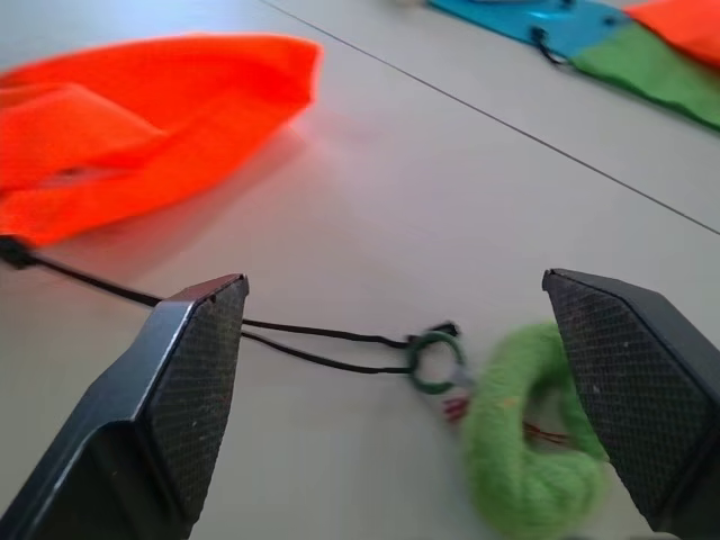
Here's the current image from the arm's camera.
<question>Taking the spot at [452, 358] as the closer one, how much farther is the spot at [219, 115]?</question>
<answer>7.1 cm</answer>
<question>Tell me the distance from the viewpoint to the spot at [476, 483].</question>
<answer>13.3 cm</answer>
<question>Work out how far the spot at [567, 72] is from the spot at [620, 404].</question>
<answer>35.0 cm</answer>
